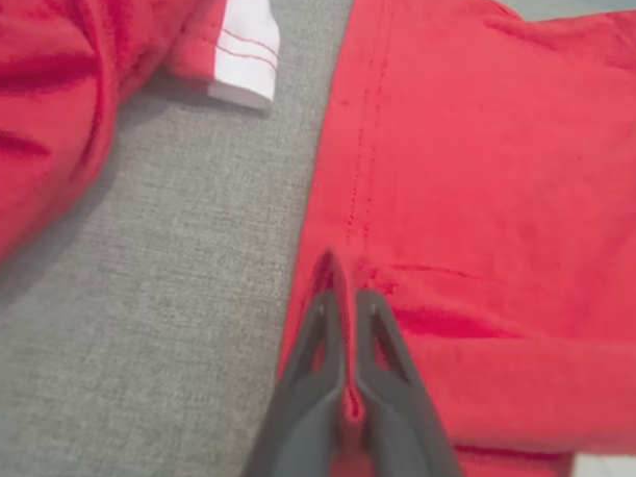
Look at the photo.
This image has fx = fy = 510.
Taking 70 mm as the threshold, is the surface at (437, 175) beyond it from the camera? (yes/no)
Yes.
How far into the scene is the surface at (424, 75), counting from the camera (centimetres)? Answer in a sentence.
The depth of the surface at (424, 75) is 19.1 cm.
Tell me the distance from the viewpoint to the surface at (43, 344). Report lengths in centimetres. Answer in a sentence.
The distance between the lens and the surface at (43, 344) is 11.4 cm.
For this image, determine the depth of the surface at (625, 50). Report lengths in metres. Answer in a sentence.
Along the camera's viewing axis, the surface at (625, 50) is 0.222 m out.
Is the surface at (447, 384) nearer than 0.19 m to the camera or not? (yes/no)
Yes.
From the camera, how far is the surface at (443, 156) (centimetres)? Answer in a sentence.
The camera is separated from the surface at (443, 156) by 16.6 cm.
